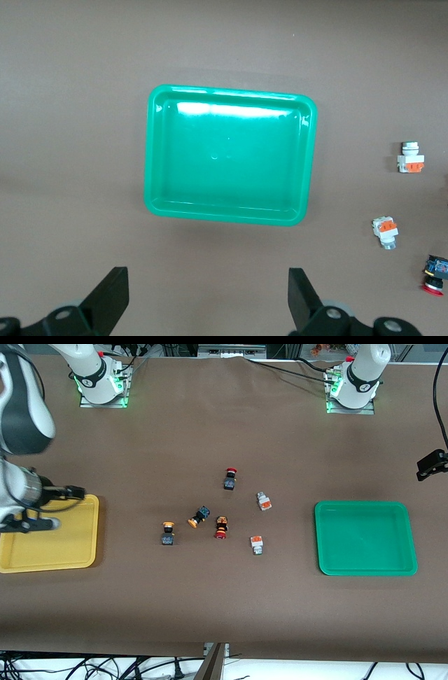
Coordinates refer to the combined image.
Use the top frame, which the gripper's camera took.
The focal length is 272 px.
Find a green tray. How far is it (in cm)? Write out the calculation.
Position in the image: (227, 154)
Edge pixels: (144, 149), (312, 162)
Apparent size = √((312 − 144)² + (162 − 149)²) = 169 px
Real size ≈ 33.4 cm
Depth = focal length × real size / apparent size = 272 × 33.4 / 169 = 53.8 cm
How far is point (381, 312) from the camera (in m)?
0.604
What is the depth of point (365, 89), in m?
0.548
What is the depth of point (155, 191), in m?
0.564
